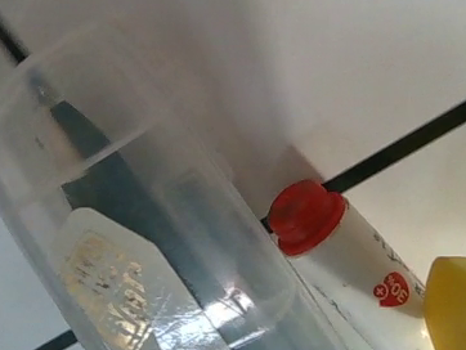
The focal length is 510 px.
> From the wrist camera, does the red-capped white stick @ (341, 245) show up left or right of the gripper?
Right.
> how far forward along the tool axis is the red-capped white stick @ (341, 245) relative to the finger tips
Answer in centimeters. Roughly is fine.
1 centimetre.
